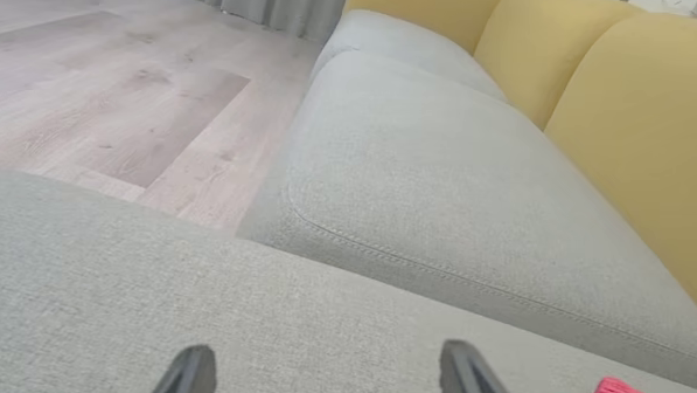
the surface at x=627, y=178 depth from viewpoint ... 42.8 inches
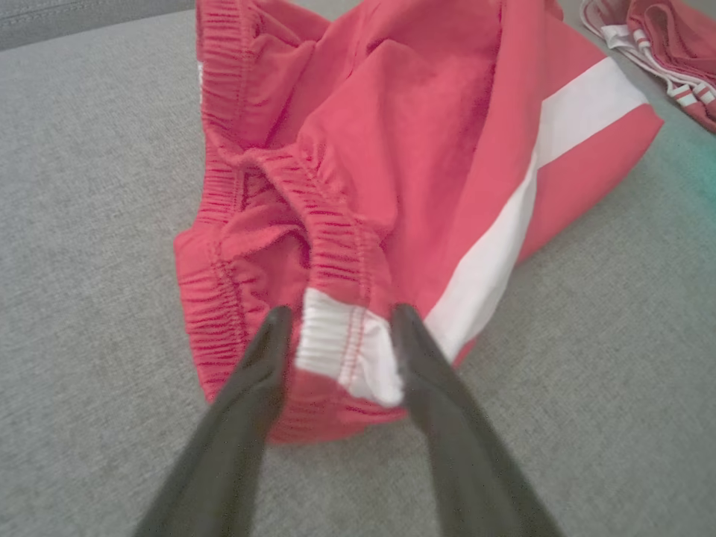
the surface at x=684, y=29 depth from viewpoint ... 11.2 inches
